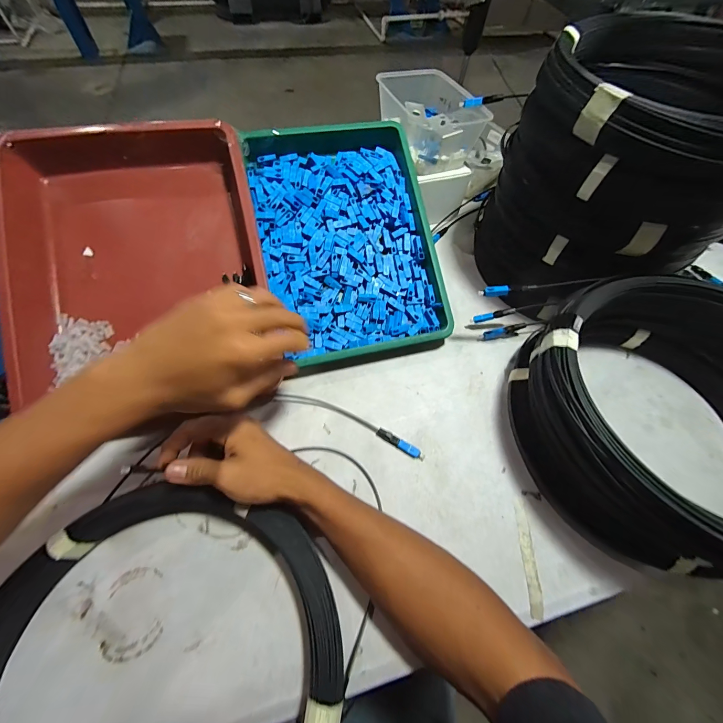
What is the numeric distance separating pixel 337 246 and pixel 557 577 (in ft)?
1.45

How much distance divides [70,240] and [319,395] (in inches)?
14.30

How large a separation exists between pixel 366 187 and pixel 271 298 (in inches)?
10.67

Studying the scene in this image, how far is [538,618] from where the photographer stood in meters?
0.29

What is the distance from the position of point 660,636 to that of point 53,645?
1.32 metres

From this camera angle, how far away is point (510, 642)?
22.3 centimetres

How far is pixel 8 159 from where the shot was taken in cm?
35.2

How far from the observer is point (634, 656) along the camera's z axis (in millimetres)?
844

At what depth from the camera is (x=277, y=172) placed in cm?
43.2

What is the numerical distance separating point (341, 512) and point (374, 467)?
0.279 feet

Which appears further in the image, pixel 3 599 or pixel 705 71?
pixel 705 71

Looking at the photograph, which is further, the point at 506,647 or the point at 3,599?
the point at 3,599

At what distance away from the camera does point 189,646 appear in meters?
0.27

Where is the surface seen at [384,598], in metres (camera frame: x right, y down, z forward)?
(0.018, 0.190, 0.253)

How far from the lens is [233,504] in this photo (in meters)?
0.29

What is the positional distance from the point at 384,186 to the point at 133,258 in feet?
1.14

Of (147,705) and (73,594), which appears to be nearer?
(147,705)

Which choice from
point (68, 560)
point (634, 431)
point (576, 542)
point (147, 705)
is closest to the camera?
point (147, 705)

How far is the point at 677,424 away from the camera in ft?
1.26

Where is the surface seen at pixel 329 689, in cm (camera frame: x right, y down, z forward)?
(-2.4, 24.4, 23.5)

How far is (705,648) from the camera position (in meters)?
0.85

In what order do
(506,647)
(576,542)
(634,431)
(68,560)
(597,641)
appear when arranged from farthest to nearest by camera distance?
(597,641)
(634,431)
(576,542)
(68,560)
(506,647)

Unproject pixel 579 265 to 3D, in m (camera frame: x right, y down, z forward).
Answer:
(0.253, -0.111, 0.367)
